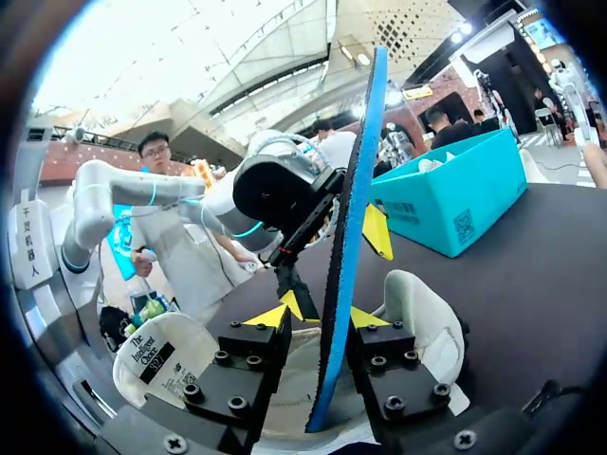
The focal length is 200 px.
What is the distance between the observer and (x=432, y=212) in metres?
0.27

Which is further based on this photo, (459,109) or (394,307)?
(459,109)

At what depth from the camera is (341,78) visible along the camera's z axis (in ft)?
16.30

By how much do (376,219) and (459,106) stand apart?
619.4 cm

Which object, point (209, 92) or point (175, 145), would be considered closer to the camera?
point (209, 92)

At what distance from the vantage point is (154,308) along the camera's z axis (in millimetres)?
1348

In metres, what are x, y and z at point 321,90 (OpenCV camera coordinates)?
(0.147, -4.646, 5.300)

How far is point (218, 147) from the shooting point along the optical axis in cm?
559.2

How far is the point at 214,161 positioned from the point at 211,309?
6.79 m

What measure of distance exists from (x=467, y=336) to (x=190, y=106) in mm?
6131

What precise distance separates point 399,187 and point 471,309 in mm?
246

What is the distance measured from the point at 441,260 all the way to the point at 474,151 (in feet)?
0.63

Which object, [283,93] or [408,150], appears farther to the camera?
[283,93]

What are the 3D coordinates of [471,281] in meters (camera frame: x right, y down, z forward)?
(0.200, 0.062, 0.197)

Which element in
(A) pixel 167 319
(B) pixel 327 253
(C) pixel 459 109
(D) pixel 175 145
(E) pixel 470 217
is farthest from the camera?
(D) pixel 175 145

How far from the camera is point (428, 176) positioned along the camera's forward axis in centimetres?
23.8

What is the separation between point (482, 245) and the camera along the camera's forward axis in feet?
0.78

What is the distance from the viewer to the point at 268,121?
5.92 meters

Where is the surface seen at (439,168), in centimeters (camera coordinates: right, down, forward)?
(17.2, -9.1, 23.3)

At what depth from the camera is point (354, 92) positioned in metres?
5.31

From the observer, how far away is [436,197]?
0.24 m

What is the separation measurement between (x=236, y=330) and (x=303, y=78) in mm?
7022

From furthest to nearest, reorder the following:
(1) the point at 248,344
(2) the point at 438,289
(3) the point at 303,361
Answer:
(2) the point at 438,289 → (3) the point at 303,361 → (1) the point at 248,344
